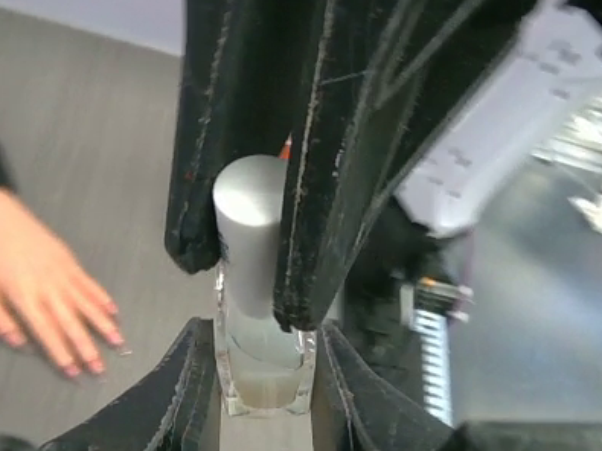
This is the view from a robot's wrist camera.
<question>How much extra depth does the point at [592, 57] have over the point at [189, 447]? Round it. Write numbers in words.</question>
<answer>Twenty-nine centimetres</answer>
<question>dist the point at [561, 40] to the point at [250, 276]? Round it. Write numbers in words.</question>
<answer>Thirty-five centimetres</answer>
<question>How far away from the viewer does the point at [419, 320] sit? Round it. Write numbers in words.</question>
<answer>Sixty-four centimetres</answer>
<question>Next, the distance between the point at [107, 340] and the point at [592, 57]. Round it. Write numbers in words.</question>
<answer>Forty-three centimetres</answer>
